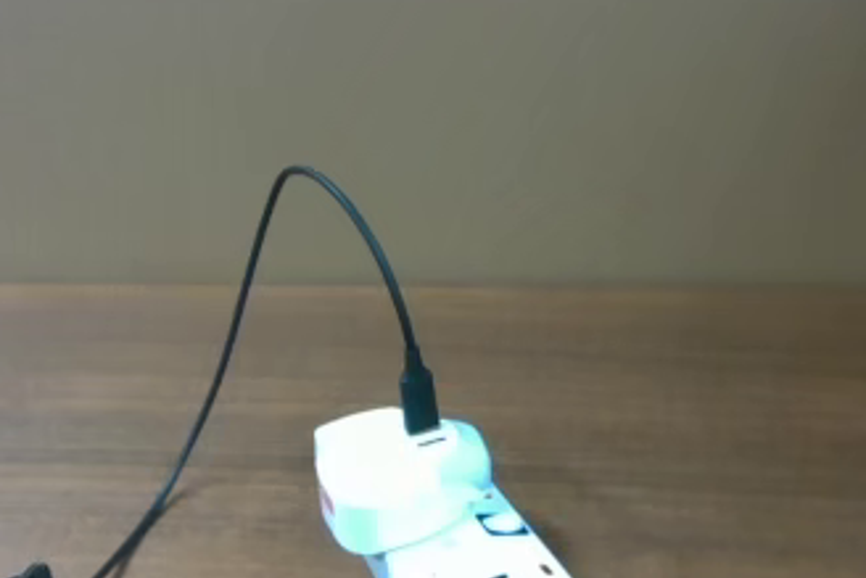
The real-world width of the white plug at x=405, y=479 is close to 6.8 centimeters.
